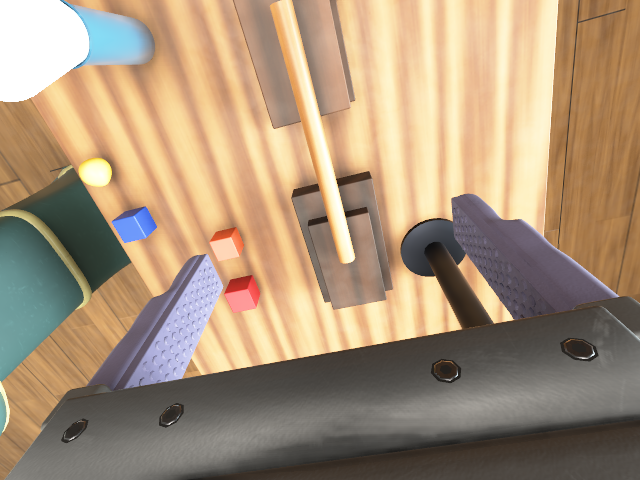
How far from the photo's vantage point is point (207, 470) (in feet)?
0.17

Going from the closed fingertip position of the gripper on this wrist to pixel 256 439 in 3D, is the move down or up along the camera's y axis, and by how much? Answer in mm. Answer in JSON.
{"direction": "down", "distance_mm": 30}

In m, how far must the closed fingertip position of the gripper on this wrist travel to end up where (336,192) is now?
0.29

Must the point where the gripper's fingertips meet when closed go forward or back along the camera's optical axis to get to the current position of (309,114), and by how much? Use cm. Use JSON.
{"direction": "forward", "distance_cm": 23.2}

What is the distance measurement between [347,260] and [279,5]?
312 mm

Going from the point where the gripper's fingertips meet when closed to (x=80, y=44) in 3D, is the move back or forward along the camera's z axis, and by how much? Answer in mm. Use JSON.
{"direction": "forward", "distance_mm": 138}

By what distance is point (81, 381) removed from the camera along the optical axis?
1.92 metres

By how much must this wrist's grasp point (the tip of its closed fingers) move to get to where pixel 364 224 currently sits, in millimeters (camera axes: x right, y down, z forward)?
(60, -25, 323)

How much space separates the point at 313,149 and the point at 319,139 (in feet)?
0.05

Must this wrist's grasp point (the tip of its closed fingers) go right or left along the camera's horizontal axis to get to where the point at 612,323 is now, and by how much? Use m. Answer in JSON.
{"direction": "right", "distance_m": 0.045}

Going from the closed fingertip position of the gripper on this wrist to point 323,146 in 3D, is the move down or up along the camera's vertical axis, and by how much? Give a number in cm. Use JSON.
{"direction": "up", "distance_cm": 11.6}

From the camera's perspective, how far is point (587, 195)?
1.33 metres

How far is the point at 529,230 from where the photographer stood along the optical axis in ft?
0.34

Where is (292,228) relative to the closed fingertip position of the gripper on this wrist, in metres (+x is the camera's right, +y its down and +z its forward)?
(-0.050, -0.022, 0.401)

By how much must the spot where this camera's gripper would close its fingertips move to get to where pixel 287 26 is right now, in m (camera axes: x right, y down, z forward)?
(-0.038, -0.223, 0.192)

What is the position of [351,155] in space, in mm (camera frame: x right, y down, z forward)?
(47, -126, 494)

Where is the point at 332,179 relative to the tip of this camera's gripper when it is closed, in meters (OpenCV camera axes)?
(0.012, -0.080, 0.272)

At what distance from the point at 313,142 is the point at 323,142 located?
0.041 ft

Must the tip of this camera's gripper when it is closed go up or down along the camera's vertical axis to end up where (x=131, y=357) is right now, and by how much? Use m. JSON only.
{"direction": "down", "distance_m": 0.033}

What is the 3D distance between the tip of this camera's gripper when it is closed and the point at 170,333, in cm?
7.3
